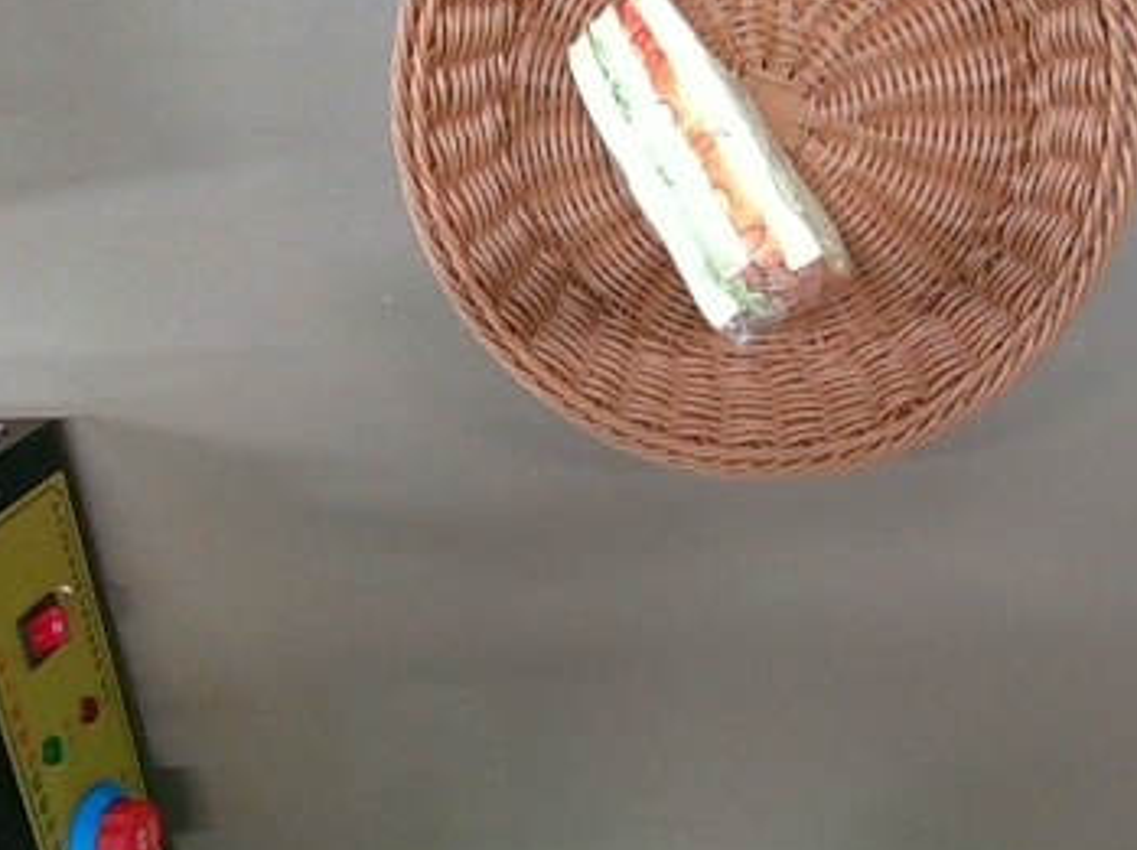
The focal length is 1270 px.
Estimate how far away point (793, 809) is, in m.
0.688
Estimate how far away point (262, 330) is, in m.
0.592
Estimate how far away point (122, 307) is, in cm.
59.1
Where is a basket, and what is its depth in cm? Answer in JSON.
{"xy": [972, 340], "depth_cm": 54.2}
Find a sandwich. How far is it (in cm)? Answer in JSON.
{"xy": [702, 157], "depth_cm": 45.9}
